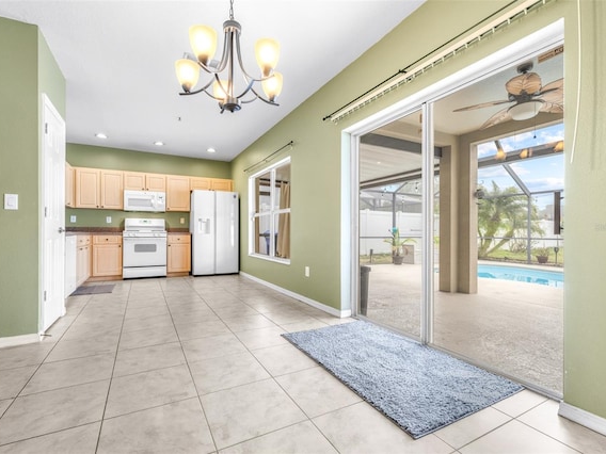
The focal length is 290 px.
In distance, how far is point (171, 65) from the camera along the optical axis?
3.03m

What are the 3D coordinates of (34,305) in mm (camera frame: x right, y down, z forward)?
(-2286, 667, 2401)

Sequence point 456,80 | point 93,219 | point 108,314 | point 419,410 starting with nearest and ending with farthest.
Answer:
point 419,410
point 456,80
point 108,314
point 93,219

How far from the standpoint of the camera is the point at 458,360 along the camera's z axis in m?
2.13

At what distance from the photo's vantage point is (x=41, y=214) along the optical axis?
2460 mm

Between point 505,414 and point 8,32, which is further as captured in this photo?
point 8,32

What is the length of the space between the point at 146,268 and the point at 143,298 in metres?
1.98

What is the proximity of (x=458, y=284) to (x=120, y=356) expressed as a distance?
3.06 m

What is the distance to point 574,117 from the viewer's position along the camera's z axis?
5.01 feet

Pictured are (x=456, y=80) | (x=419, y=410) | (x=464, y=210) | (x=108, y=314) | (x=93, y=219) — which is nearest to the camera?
(x=419, y=410)

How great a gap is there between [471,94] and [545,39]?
61 centimetres

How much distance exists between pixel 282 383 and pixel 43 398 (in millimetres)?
1338

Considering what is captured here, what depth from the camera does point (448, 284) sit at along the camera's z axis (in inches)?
114

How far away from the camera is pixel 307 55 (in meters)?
2.91

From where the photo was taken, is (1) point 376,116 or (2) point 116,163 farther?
(2) point 116,163

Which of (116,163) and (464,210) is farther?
(116,163)

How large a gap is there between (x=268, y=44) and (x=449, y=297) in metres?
2.73

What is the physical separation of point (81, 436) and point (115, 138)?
5429mm

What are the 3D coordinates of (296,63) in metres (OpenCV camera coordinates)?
(-0.08, -1.69, 3.03)

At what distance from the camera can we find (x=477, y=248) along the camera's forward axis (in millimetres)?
2621

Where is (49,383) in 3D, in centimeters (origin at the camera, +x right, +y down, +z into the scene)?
(-156, 96, 174)

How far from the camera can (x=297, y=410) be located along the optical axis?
1.52 m

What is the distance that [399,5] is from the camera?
2.28m
